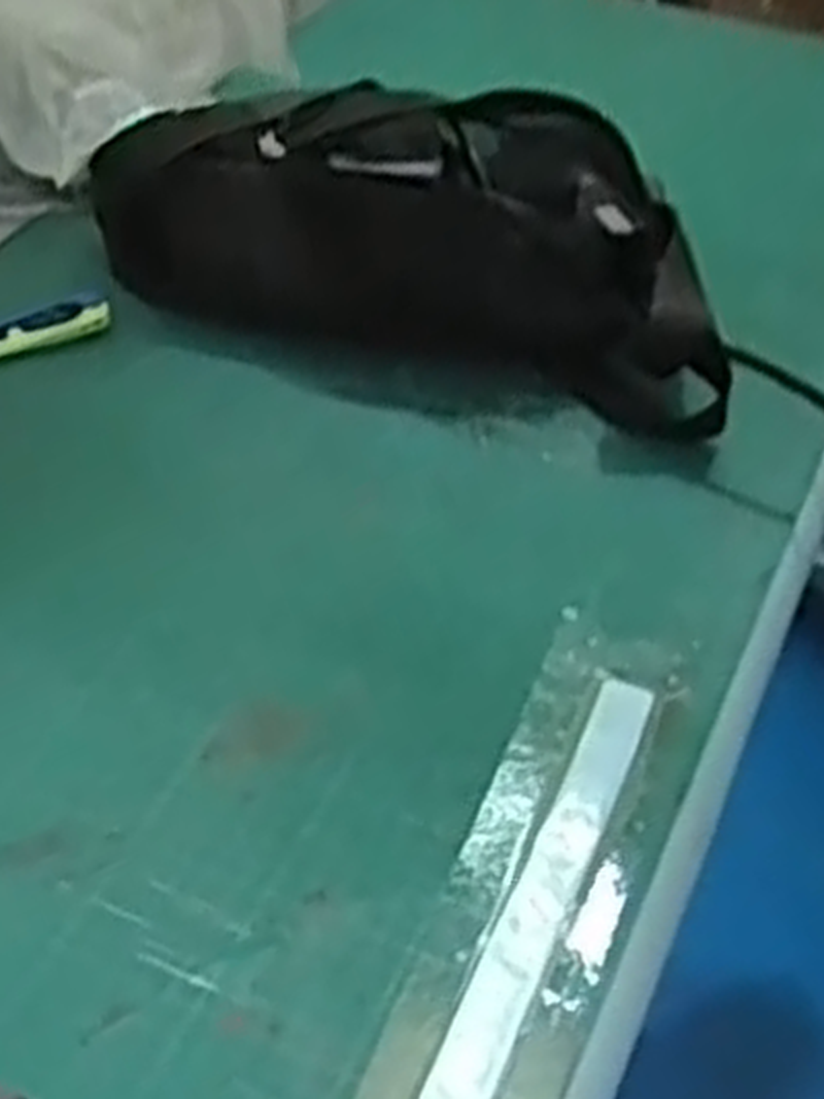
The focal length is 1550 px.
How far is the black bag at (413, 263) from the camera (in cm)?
73.4
